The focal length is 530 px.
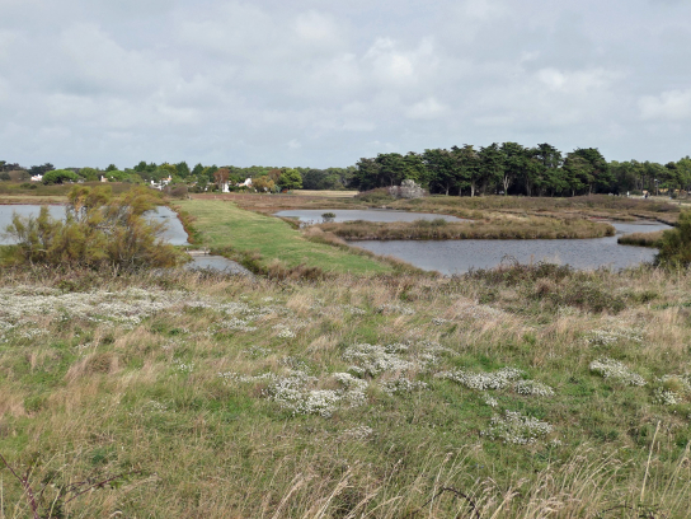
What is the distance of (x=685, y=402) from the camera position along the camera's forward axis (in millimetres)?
8020

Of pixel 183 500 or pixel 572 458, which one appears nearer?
pixel 183 500

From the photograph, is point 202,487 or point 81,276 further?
point 81,276

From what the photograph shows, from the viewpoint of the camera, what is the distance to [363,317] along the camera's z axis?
46.6 ft

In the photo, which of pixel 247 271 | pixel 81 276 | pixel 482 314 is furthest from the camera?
pixel 247 271

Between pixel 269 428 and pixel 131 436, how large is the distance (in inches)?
64.0

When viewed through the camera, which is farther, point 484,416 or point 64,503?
point 484,416

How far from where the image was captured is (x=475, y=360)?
1024 cm

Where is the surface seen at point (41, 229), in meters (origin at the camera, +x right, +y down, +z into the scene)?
(-13.26, -1.28, 22.71)

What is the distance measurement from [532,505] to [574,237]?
58.4m

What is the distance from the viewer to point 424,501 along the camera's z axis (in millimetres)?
4271

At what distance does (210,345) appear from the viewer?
10608 millimetres

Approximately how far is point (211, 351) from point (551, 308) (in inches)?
415

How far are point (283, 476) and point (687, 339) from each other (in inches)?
401

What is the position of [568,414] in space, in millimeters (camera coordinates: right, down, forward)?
(3192, 2221, 7547)

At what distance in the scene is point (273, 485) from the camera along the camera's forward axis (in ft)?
15.2

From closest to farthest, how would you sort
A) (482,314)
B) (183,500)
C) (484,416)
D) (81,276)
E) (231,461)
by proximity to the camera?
1. (183,500)
2. (231,461)
3. (484,416)
4. (482,314)
5. (81,276)

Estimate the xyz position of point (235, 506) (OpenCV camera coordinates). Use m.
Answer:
(-0.90, 2.02, 4.20)

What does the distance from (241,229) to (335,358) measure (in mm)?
39741

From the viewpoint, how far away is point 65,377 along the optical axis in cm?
843

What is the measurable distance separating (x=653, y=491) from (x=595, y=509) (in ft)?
3.81

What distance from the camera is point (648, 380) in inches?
356

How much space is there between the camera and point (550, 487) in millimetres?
4890
